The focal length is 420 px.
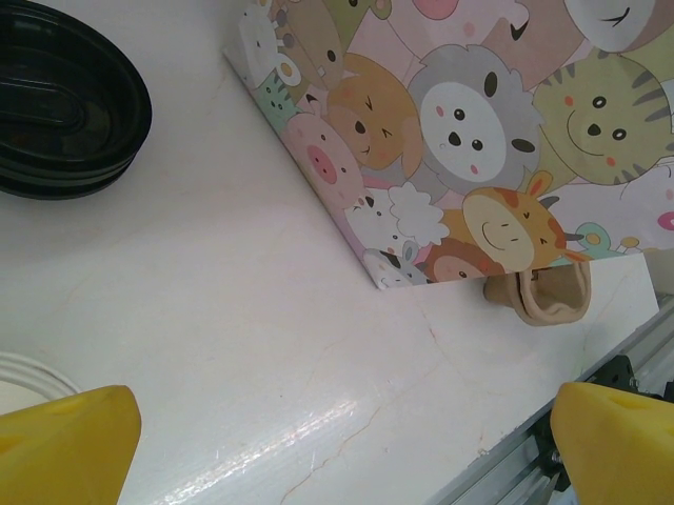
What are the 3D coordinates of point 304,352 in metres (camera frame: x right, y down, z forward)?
(-0.023, 0.070, 0.287)

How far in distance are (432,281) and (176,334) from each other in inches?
6.42

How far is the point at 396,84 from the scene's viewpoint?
0.671 feet

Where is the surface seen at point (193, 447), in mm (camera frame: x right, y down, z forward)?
(-84, 114, 240)

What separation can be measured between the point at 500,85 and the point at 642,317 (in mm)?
544

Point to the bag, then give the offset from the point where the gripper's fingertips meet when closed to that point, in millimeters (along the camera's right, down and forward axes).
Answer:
(474, 137), offset (62, -88, 98)

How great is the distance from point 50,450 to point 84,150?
0.598 ft

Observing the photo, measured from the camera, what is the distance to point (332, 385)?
0.294 metres

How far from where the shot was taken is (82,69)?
0.217 meters

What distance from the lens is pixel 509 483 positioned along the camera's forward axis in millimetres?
374

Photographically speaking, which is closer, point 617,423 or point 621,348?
point 617,423

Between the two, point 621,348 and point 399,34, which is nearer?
point 399,34

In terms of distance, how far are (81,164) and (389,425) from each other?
265mm

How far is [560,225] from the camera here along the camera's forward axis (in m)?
0.186

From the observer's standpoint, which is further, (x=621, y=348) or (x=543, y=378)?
(x=621, y=348)

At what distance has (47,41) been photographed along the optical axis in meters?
0.205

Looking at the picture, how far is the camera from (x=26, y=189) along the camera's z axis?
191 millimetres

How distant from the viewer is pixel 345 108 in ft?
0.781
